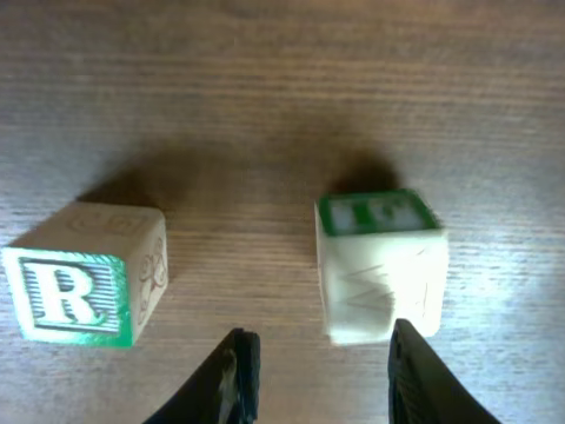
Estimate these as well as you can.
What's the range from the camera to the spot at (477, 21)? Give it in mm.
It's roughly 97 millimetres from the lens.
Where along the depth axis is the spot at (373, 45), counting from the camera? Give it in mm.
Maybe 102 millimetres.
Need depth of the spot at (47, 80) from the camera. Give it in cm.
That's 11.1 centimetres.
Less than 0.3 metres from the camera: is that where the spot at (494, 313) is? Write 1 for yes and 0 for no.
1
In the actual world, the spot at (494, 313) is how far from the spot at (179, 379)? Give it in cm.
12.4 centimetres
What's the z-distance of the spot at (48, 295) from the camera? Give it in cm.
The depth is 10.3 centimetres.
